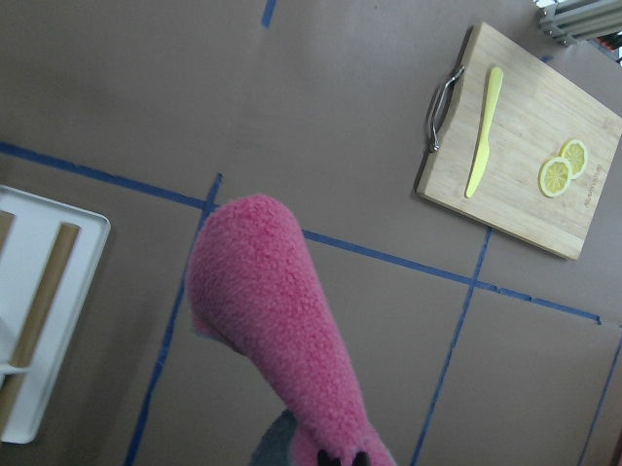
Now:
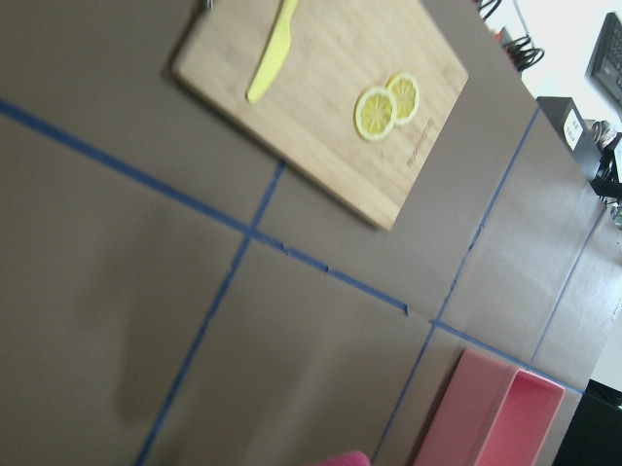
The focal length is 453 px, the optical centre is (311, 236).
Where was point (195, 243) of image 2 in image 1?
[440, 298]
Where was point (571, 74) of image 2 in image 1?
out of view
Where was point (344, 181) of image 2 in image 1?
[536, 232]
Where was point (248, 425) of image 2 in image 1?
[487, 423]
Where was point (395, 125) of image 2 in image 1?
[572, 180]
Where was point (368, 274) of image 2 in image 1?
[563, 297]
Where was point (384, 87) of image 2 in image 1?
[559, 155]
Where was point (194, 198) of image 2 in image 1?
[436, 268]
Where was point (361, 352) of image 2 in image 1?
[565, 360]
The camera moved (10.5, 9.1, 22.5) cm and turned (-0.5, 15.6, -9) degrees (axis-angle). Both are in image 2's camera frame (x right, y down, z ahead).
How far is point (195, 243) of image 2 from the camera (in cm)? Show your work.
In image 1: (440, 298)
Lens distortion: small
Without the rotation = (440, 298) rotated by (0.5, -15.6, 9) degrees = (303, 301)
Parallax in x = 303 - 195 = 108 px
Pixels from centre = 303 - 311 = -8 px
Depth = (focal length · move right - pixels from centre · move ahead) / parallax = (453 · 10.5 - (-8) · 22.5) / 108 = (4756.5 - (-180)) / 108 = 4936.5 / 108 = 45.7 cm
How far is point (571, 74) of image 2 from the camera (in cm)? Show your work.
In image 1: out of view, so can't triangulate
Estimated depth ≈ 95.6 cm
